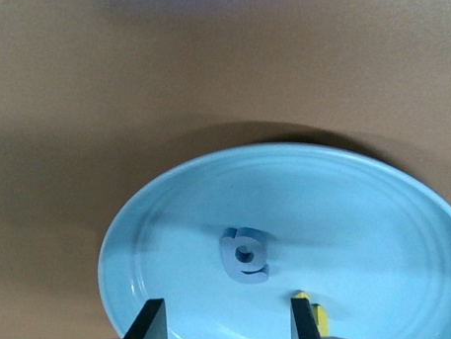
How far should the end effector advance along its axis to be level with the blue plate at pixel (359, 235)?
3.1 cm forward.

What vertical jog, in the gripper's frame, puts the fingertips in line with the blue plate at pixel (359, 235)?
That's 2.6 cm up, gripper frame.

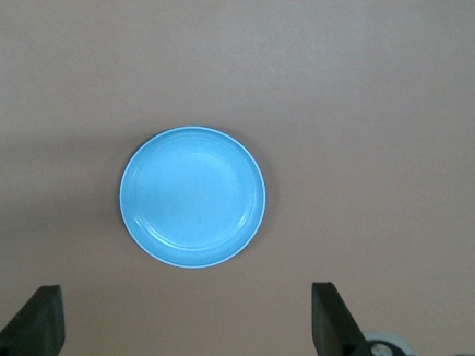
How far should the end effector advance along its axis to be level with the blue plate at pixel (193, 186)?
42.3 cm forward.

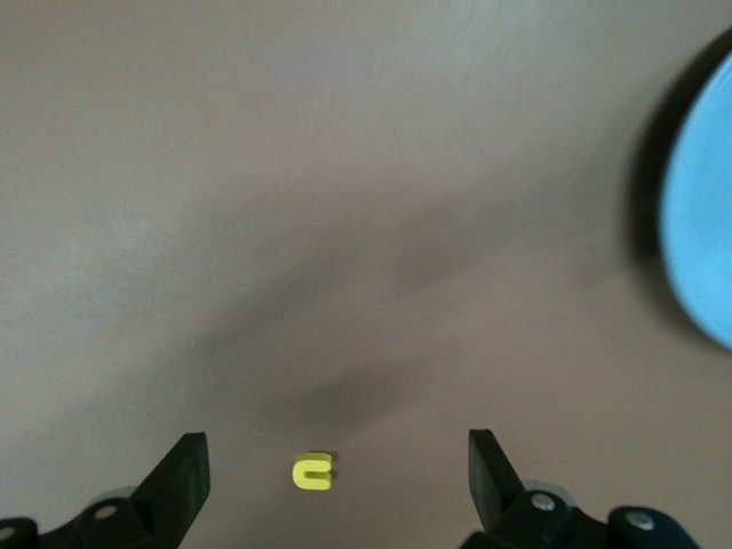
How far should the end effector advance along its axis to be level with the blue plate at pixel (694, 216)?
7.8 cm forward.

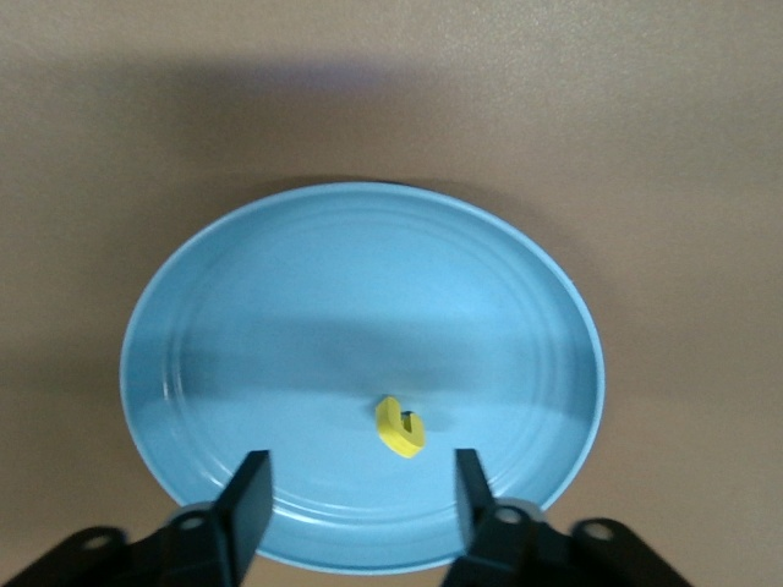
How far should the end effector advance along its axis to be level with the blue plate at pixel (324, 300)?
3.7 cm forward.

